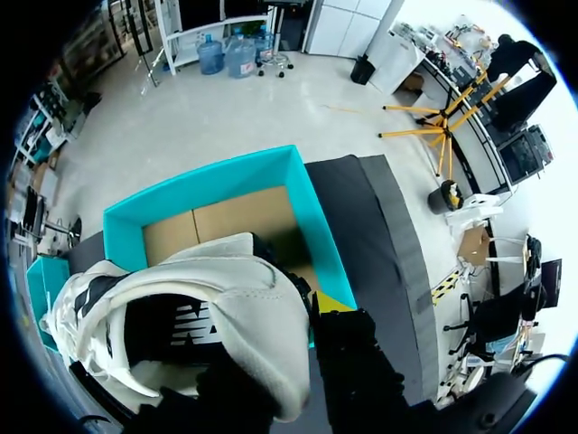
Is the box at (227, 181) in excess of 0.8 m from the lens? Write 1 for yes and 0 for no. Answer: 0
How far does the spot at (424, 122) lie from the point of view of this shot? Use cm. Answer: roughly 169.6 cm
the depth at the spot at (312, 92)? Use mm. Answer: roughly 1543 mm
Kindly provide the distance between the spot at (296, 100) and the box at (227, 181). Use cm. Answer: roughly 156.6 cm
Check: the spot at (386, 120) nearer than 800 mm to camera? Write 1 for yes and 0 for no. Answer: 0
